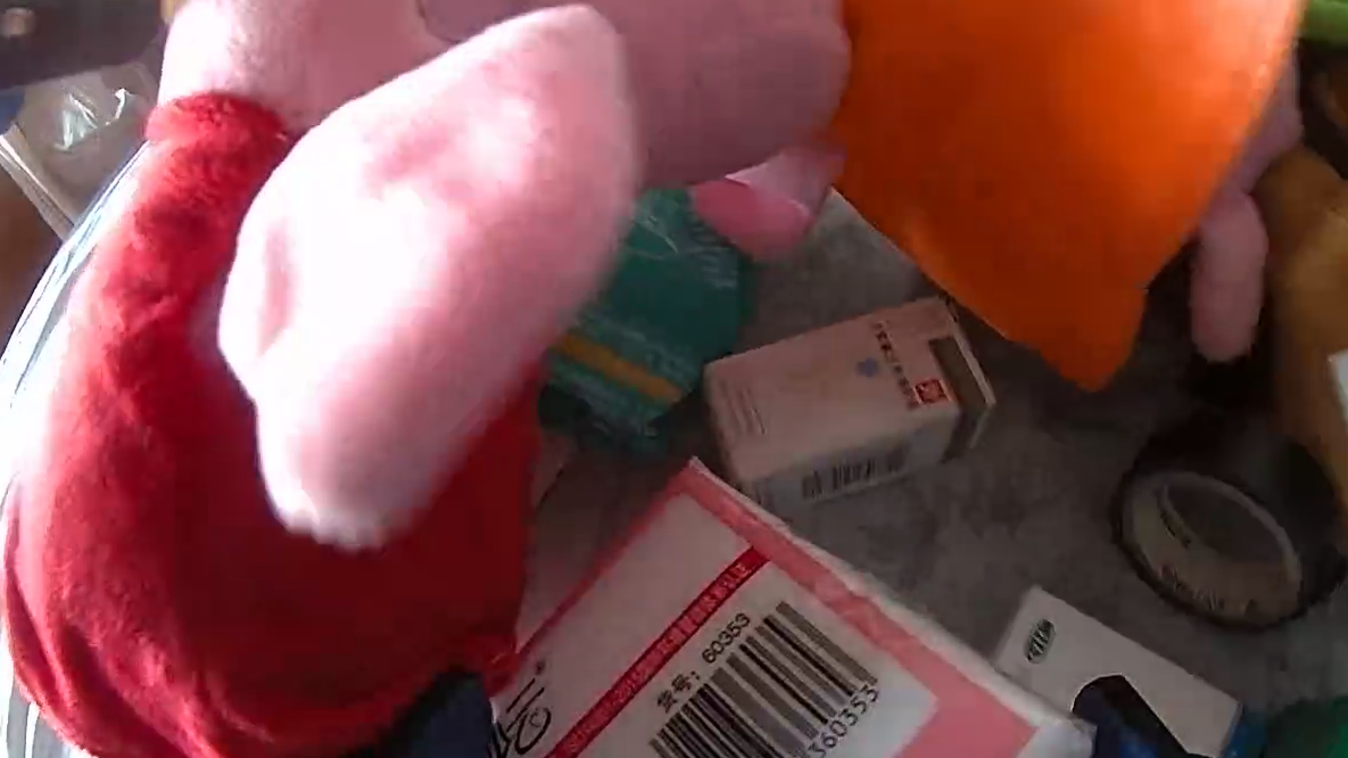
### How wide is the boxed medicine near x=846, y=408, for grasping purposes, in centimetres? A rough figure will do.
4 cm

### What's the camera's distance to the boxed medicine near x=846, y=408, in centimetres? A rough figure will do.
15 cm

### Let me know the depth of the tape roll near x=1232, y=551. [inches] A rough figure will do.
6 in

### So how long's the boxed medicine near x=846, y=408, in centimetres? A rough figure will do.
6 cm

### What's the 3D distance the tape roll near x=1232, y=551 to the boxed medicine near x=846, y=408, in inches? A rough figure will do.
4 in

